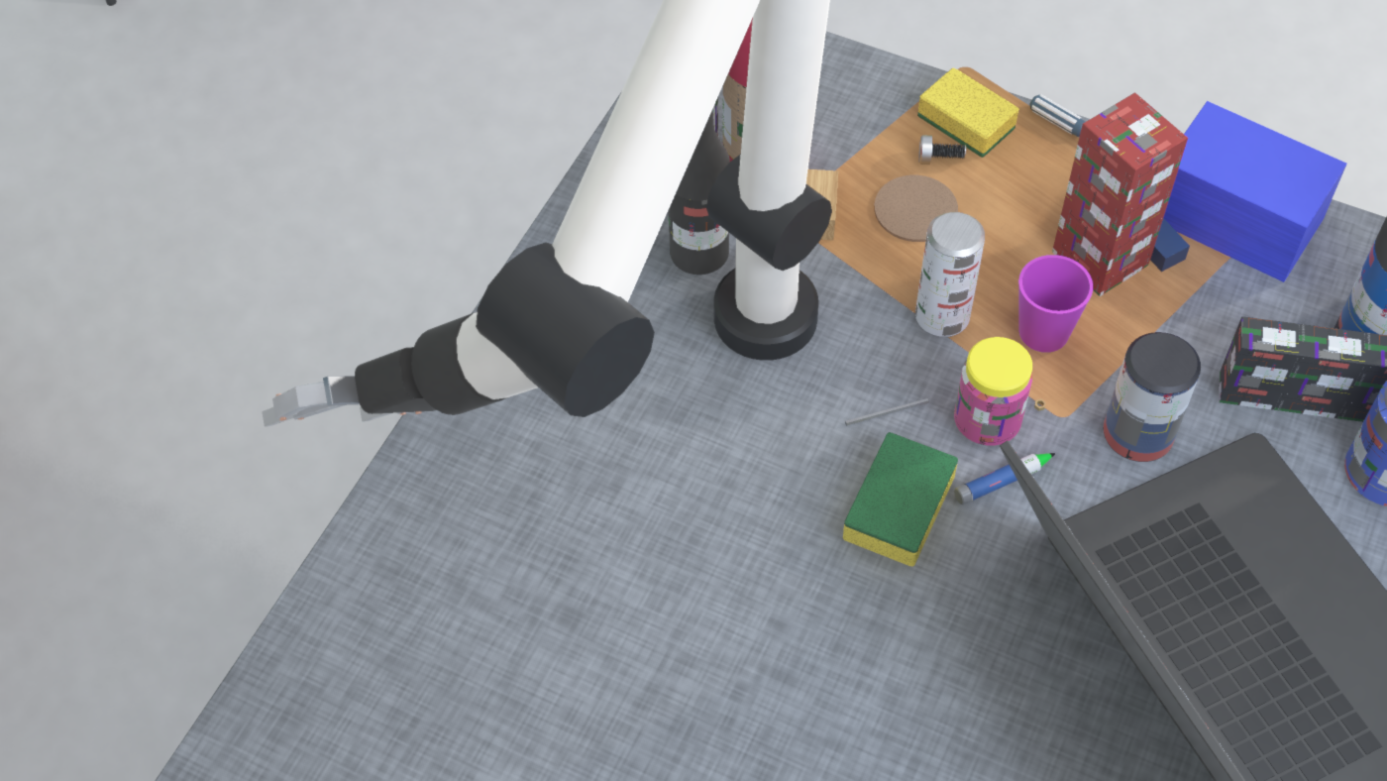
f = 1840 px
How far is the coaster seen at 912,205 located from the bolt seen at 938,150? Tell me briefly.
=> Somewhere around 0.07 m.
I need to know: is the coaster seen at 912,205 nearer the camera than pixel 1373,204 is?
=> Yes
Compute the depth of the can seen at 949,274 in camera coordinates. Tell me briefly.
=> Close to 1.70 m.
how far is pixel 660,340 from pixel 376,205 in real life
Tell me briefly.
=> Looks like 1.02 m.
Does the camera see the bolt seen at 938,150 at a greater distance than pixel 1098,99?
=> No
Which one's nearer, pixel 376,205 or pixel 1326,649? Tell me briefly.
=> The closer one is pixel 1326,649.
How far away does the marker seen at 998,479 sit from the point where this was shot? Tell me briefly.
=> Approximately 1.68 m.
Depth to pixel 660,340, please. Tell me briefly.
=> Around 1.79 m.
